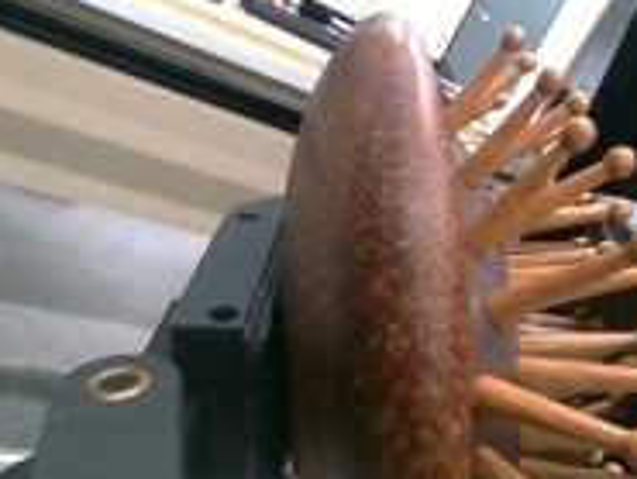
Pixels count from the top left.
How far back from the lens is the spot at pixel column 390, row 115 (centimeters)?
8.0 cm.
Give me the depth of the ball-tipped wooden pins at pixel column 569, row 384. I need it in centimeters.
About 8.5 cm.
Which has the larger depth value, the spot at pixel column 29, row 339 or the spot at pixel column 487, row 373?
My answer is the spot at pixel column 29, row 339.
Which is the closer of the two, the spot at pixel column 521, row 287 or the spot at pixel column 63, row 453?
Pretty sure it's the spot at pixel column 63, row 453.
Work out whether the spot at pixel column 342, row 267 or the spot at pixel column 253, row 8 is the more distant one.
That would be the spot at pixel column 253, row 8.
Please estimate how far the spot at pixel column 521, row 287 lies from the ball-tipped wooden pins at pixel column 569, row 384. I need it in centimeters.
roughly 1.2 cm
